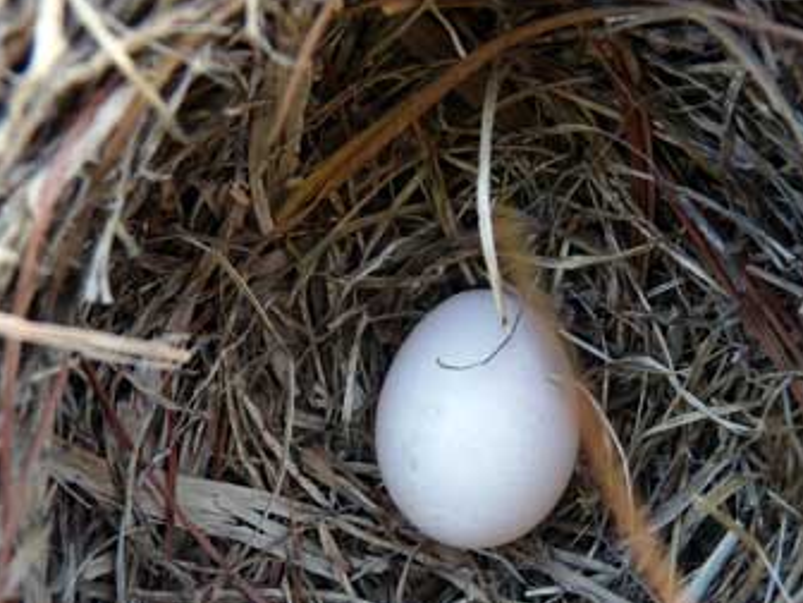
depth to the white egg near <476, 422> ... 0.14 meters
